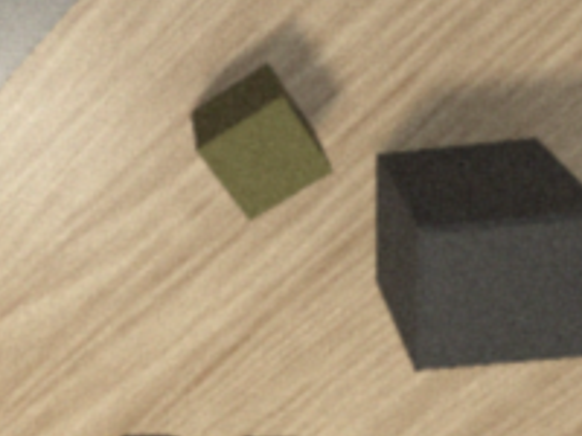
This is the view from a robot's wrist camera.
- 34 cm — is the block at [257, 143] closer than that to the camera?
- yep
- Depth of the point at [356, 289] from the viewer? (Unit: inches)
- around 11 in
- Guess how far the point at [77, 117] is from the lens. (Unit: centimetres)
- around 24 cm
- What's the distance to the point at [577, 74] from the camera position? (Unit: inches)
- around 10 in
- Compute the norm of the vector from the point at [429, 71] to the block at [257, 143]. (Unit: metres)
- around 0.06 m
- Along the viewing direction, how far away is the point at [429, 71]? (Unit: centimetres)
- around 25 cm
